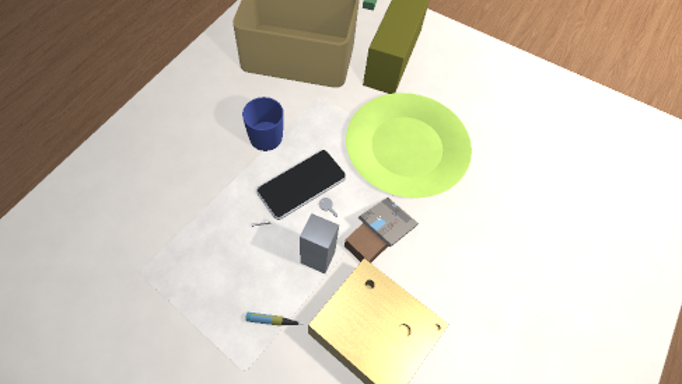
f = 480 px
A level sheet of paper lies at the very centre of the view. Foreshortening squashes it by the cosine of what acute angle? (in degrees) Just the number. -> 28
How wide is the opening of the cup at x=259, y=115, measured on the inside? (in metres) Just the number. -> 0.07
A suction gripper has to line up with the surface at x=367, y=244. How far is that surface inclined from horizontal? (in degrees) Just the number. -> 0
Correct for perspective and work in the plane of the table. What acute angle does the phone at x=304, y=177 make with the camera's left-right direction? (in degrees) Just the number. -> 36
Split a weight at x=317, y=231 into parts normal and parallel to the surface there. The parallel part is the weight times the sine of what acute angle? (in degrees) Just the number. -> 0
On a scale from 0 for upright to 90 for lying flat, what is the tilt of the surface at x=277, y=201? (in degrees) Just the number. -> 90
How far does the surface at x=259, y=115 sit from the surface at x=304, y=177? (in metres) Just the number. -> 0.15
